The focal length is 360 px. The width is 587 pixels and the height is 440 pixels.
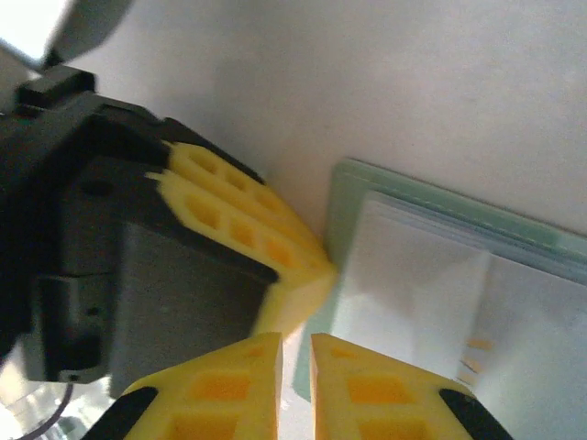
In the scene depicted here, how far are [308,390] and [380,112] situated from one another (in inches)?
4.94

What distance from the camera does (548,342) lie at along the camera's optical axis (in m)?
0.08

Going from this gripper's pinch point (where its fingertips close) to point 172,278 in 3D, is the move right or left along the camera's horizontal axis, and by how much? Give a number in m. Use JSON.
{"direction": "left", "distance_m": 0.027}

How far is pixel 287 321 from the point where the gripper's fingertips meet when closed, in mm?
8

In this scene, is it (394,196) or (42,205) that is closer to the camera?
(42,205)

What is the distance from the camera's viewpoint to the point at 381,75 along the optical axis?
0.09 m

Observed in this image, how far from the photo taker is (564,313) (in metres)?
0.08

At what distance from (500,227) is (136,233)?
0.272 feet

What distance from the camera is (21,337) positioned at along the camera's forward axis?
0.08 meters

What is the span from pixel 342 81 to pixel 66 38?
0.07 m

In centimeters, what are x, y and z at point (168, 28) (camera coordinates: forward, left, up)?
(13.6, 4.7, 7.3)

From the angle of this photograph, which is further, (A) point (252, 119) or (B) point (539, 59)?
(A) point (252, 119)

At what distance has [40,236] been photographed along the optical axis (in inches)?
2.80

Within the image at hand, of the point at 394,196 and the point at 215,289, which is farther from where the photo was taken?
the point at 394,196

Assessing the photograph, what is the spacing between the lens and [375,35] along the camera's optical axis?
0.295 ft

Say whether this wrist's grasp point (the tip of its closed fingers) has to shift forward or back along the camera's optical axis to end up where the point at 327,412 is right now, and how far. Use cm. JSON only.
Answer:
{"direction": "back", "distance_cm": 3.5}

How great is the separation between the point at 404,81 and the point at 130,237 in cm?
7.3

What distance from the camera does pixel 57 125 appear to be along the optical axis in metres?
0.08

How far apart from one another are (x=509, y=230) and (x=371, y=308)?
0.05m

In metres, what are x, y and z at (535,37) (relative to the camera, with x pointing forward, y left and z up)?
(0.071, -0.048, 0.036)

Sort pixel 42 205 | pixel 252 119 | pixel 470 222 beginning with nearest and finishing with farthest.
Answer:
pixel 42 205 < pixel 470 222 < pixel 252 119

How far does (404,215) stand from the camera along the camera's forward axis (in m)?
0.10

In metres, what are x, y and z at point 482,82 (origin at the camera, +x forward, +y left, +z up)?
(0.079, -0.042, 0.031)

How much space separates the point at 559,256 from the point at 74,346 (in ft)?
0.40

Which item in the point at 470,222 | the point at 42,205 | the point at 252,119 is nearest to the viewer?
the point at 42,205

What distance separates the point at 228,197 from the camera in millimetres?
107

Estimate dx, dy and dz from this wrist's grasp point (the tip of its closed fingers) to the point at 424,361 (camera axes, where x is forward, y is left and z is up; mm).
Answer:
(16, -39, -10)
